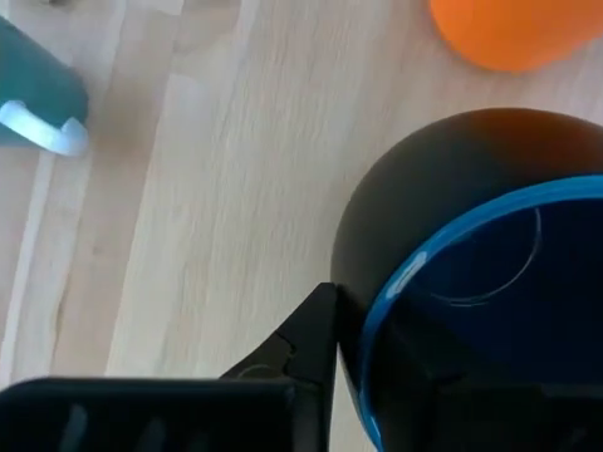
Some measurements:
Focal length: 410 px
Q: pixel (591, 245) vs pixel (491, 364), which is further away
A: Pixel (591, 245).
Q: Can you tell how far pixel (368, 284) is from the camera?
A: ~8.8 centimetres.
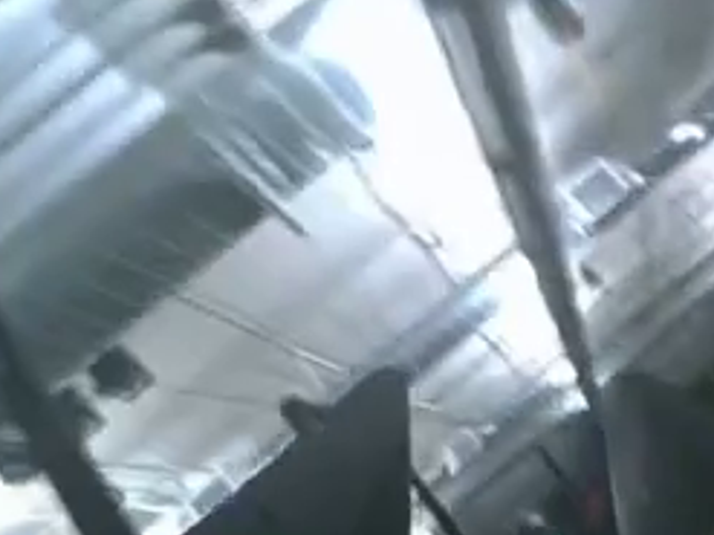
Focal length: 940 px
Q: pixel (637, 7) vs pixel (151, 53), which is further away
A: Pixel (637, 7).
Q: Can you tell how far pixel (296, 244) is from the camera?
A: ~305.8 centimetres.
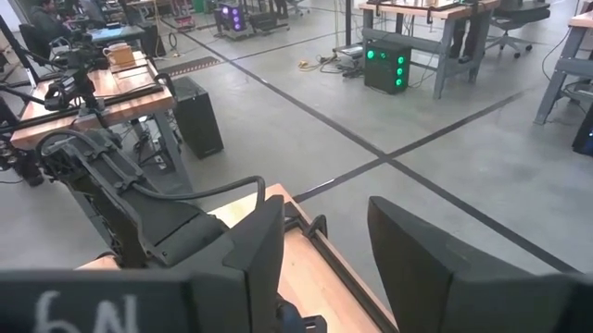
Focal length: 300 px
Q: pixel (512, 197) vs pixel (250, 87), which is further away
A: Pixel (250, 87).
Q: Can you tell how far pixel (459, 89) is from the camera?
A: ~341.0 centimetres.
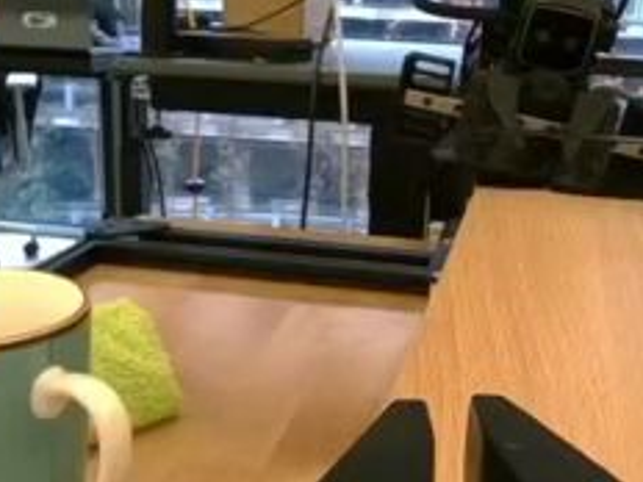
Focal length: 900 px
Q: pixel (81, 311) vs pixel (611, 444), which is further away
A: Pixel (81, 311).
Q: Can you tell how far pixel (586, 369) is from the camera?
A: ~28.5 centimetres.
